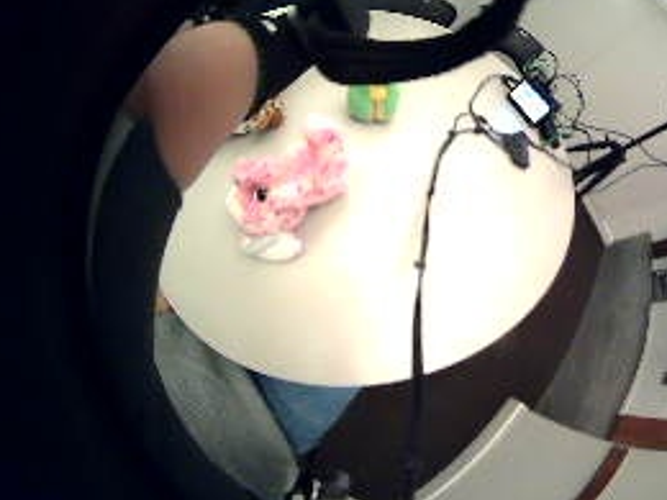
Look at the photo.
Comparing point (260, 255) with point (296, 121), the object at greater depth is point (296, 121).
The z-distance from the camera to point (570, 185) is 0.25 metres.
The z-distance from the camera to point (347, 144) is 0.30 metres.
